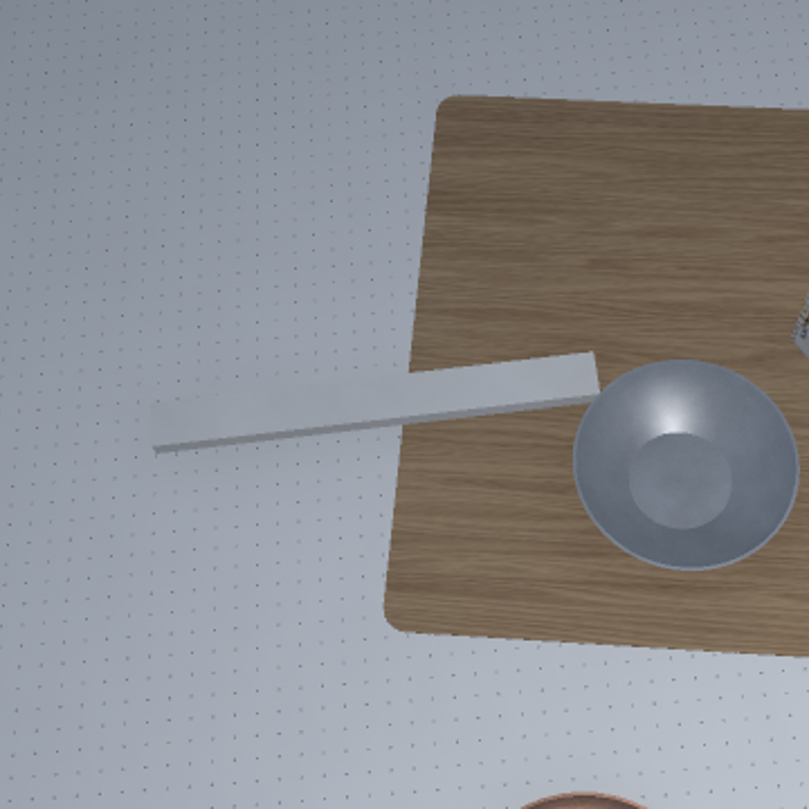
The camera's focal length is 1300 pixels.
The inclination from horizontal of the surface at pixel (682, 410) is 37°.
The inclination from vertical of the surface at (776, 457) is 44°.
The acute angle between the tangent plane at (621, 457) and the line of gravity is 56°.
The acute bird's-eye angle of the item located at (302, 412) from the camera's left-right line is 5°.
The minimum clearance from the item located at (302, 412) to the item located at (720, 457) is 1.5 cm.
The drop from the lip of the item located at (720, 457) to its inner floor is 2.9 cm.
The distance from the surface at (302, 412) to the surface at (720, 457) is 24.2 cm.
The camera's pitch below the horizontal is 66°.
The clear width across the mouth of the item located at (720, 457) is 12.1 cm.
